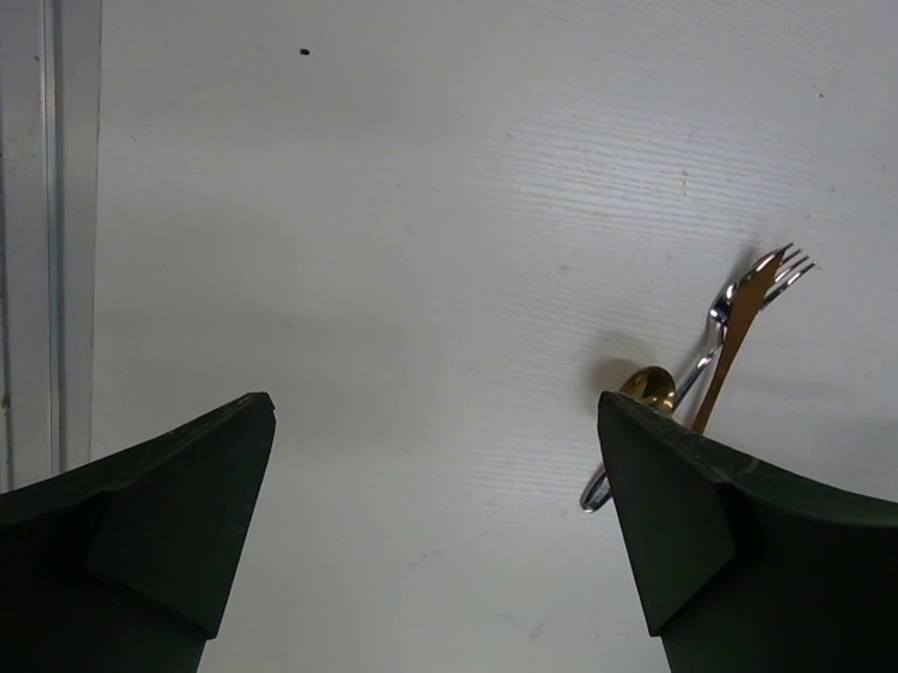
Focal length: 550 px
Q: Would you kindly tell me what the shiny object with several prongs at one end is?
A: It is a fork.
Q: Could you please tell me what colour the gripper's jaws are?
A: The gripper's jaws are black.
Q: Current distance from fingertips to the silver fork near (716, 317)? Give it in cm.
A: 23.5 centimeters
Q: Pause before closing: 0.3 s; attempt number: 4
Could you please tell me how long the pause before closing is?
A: 0.3 s
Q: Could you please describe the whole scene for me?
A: A few eating utensils lie overlapping on a pale flat surface, towards the right side of the view. The two jaws of the gripper reach in from the bottom corners, and one of them partly covers the utensils. The rest of the surface is mostly empty, with a long straight rail or edge along the left.
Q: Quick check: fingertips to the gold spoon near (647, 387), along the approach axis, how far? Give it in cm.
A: 9.2 centimeters
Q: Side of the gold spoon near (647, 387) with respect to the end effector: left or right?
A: right
